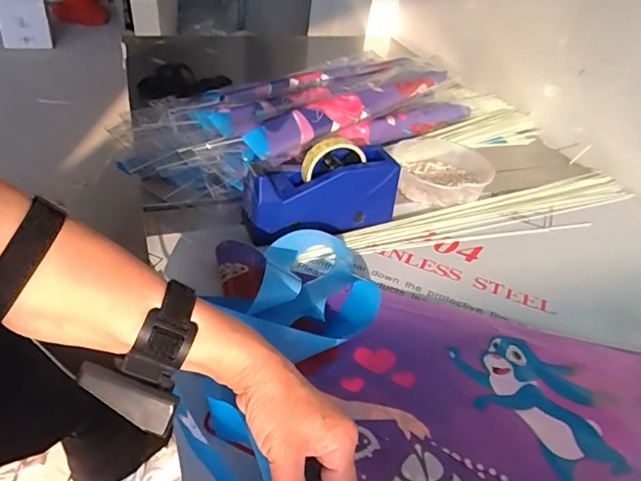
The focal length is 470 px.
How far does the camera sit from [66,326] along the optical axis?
0.975 feet

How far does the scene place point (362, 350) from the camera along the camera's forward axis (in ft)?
1.65

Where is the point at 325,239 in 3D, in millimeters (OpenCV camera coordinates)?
(6, -1, 599)

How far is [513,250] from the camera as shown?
674 mm

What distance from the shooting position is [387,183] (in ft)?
2.11

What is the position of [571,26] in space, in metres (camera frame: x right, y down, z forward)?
(0.436, -0.372, 0.847)

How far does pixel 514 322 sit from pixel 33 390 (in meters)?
0.52

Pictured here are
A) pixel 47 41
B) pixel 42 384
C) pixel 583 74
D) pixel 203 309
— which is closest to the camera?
pixel 203 309

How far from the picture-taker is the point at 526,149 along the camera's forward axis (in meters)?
0.93

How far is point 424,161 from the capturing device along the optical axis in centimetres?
82.3

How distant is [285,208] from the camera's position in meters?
0.60

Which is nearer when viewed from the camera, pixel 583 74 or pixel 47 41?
pixel 583 74

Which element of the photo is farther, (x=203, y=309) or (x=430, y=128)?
(x=430, y=128)

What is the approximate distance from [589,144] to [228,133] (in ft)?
2.12

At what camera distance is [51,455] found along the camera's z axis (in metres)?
0.80

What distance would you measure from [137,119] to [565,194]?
2.249 ft

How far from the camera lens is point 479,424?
0.45m

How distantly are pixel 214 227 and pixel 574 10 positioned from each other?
27.67 inches

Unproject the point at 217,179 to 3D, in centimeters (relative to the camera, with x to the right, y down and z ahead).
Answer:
(-15.1, -9.0, 68.7)

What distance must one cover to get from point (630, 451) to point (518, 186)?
18.17 inches

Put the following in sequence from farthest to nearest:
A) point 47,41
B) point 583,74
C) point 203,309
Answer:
point 47,41
point 583,74
point 203,309

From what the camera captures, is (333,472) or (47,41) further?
(47,41)

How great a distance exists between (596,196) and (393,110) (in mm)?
365
